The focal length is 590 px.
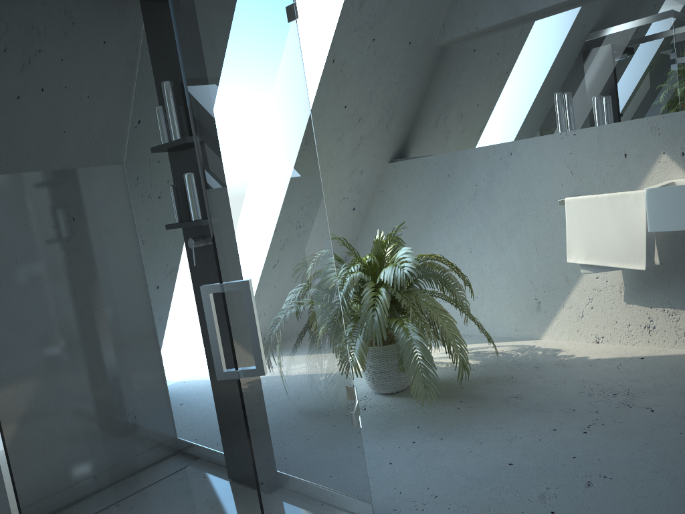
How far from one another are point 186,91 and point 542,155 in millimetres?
2952

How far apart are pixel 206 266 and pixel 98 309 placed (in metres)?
0.65

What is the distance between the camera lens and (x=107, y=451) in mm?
2583

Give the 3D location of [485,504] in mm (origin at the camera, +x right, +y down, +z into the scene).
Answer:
(480, 827, 1985)

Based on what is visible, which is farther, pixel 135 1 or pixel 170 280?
pixel 170 280

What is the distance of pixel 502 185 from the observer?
3.65 metres

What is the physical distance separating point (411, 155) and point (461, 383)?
5.79ft

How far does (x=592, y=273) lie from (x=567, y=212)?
36 cm

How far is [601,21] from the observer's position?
320cm

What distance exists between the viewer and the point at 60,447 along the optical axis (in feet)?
8.01

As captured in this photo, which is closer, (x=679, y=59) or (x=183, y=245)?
(x=183, y=245)

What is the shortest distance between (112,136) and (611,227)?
8.06ft

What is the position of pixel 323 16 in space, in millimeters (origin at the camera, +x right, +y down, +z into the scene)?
(-101, -1272, 3137)

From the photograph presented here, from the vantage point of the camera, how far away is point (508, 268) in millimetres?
3725

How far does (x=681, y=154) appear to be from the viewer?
2.96 meters

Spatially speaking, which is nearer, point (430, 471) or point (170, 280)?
point (430, 471)

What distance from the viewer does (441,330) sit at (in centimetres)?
291

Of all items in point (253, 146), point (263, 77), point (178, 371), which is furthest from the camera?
point (178, 371)

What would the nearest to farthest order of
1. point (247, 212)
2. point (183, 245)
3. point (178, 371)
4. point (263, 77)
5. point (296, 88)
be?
point (247, 212) → point (263, 77) → point (296, 88) → point (183, 245) → point (178, 371)

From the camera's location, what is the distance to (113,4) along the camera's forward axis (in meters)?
2.23

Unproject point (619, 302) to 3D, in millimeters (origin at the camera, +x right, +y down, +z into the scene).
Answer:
(1543, 251, 3301)

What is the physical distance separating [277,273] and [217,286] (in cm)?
30

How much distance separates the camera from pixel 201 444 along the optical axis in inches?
106
